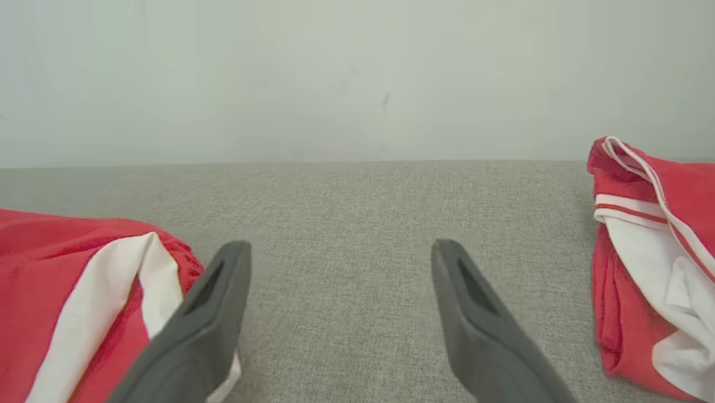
Q: Camera distance of the surface at (314,206)?
A: about 31.7cm
Q: Camera distance of the surface at (283,32)?
A: about 48.0cm
Q: Camera distance of the surface at (568,123)?
A: about 47.0cm
Q: Camera distance of the surface at (379,31)?
A: about 46.0cm
Q: Camera distance of the surface at (447,27)?
A: about 44.5cm
Q: Camera distance of the surface at (418,158)?
A: about 52.5cm
Q: How far from the camera would you say the surface at (147,157) is?
A: about 60.4cm
Q: Please give distance of the surface at (379,31) from the surface at (314,206).
A: about 23.2cm
